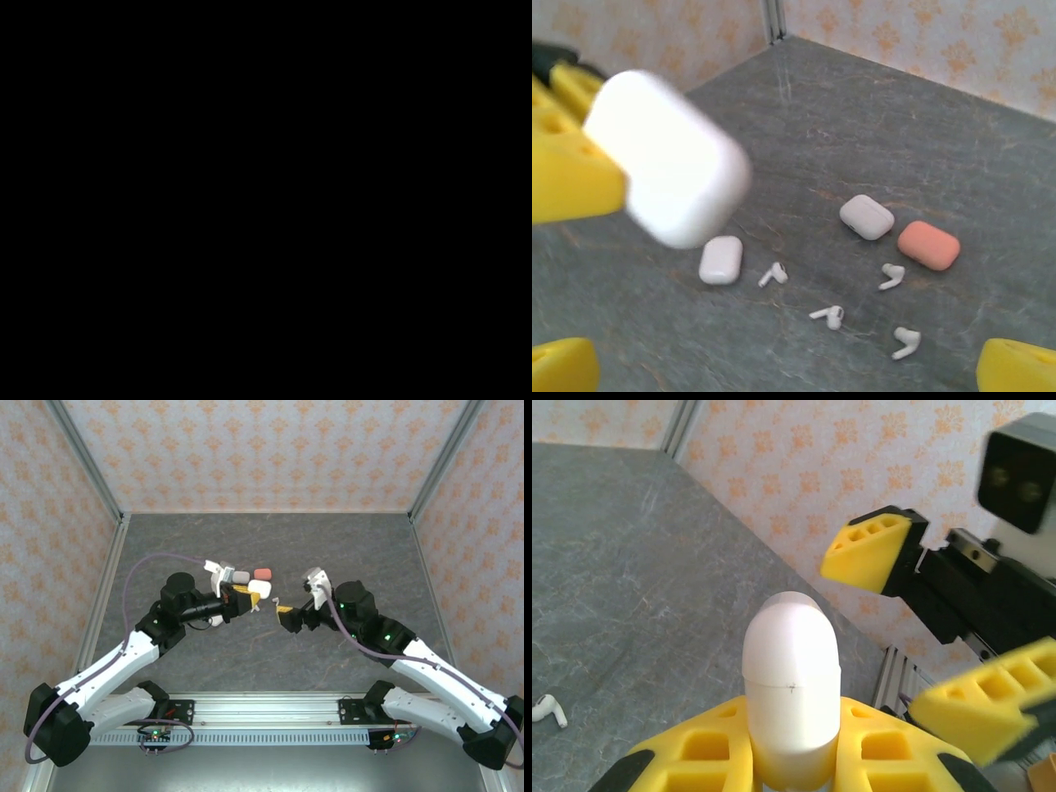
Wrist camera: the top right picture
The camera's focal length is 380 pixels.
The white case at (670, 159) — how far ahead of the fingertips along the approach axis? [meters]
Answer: about 0.046 meters
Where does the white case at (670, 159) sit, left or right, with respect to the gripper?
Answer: left
